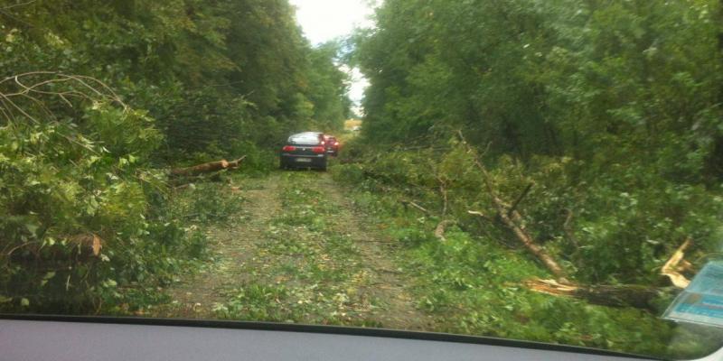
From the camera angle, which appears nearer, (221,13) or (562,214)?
(562,214)

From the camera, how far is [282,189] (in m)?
12.7

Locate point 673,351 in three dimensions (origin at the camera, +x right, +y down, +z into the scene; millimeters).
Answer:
(1779, 976, 3748)

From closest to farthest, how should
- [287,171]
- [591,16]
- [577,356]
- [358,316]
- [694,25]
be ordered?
[577,356]
[358,316]
[694,25]
[591,16]
[287,171]

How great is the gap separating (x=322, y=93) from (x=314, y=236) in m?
8.19

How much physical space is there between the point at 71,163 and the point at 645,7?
7333 millimetres

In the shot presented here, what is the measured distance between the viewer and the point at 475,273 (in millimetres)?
7410

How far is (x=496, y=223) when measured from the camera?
9.34 m

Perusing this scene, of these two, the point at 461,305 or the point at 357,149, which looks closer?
the point at 461,305

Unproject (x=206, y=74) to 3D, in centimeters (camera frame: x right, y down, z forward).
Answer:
(-327, -224, 1389)

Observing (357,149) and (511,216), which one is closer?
(511,216)

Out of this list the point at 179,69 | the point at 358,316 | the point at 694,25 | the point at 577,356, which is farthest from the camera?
the point at 179,69

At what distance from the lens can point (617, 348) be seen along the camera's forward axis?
4574mm

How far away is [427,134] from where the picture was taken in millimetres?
13680

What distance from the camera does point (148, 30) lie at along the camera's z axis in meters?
12.1

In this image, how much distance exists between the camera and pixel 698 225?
606 centimetres

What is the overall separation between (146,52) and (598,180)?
7793 mm

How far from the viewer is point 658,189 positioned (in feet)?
23.2

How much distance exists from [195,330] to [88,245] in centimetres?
175

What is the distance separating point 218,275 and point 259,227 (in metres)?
2.66

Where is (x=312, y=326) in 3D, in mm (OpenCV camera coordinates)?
(-286, 848, 3820)

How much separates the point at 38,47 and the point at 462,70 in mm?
8993

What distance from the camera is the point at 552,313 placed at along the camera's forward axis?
17.9 ft
